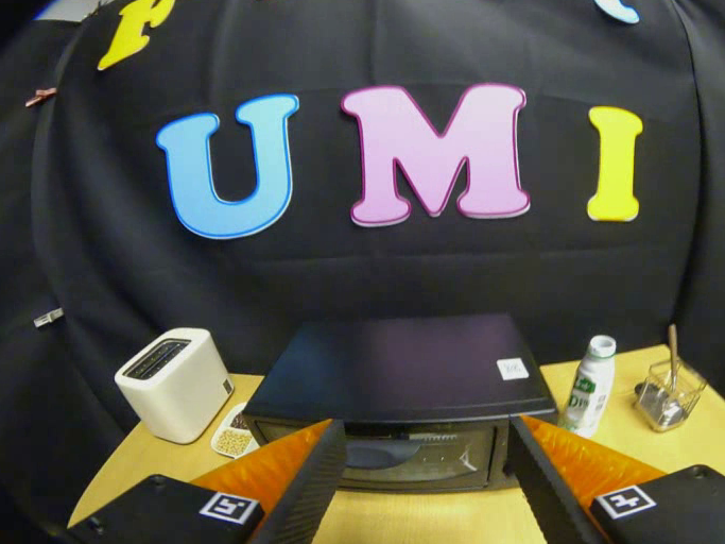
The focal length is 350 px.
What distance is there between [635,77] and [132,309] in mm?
1531

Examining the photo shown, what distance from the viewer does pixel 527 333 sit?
2.552 feet

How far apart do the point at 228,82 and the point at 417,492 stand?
93.7 cm

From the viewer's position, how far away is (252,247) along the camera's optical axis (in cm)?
76.1

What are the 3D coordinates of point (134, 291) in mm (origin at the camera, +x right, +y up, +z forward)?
(-648, -55, 820)

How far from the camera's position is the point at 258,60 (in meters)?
0.621

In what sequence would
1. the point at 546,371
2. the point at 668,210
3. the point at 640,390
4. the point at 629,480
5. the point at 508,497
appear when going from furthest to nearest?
the point at 668,210, the point at 546,371, the point at 640,390, the point at 508,497, the point at 629,480

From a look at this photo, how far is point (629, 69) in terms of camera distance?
0.532 metres

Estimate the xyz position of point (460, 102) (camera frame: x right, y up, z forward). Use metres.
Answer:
(0.185, 0.407, 0.624)

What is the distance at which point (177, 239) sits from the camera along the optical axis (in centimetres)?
76.9

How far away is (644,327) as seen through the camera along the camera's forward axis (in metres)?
0.752

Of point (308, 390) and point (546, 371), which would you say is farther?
point (546, 371)

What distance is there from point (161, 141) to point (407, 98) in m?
0.588

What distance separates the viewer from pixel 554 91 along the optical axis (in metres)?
0.589

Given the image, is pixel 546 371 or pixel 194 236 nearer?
pixel 546 371

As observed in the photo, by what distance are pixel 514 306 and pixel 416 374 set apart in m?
0.498

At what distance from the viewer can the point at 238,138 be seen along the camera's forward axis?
683mm
